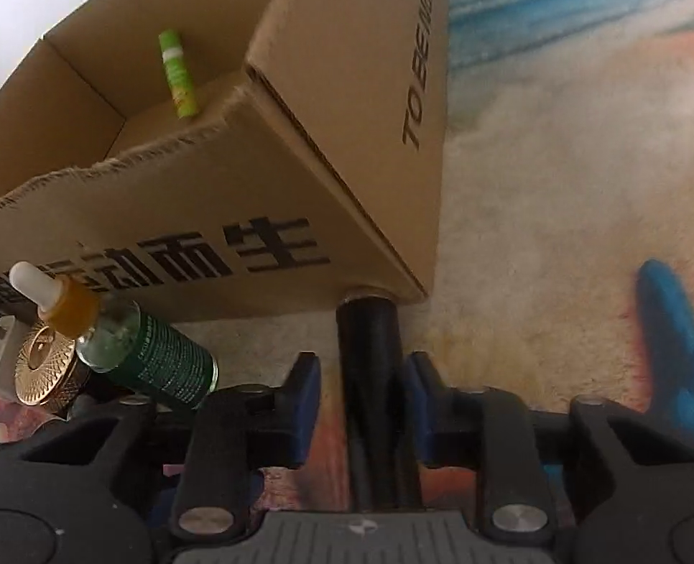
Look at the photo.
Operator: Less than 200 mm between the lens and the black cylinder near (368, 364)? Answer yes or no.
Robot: yes
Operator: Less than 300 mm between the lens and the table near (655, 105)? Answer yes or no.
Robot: yes
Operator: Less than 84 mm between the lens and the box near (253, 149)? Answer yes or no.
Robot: no
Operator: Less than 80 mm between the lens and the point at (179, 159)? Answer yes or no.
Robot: no
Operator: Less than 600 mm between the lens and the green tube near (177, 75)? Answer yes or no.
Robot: yes
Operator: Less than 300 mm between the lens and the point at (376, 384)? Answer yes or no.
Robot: yes
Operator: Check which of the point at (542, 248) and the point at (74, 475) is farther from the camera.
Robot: the point at (542, 248)
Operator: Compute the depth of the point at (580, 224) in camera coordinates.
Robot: 179 mm
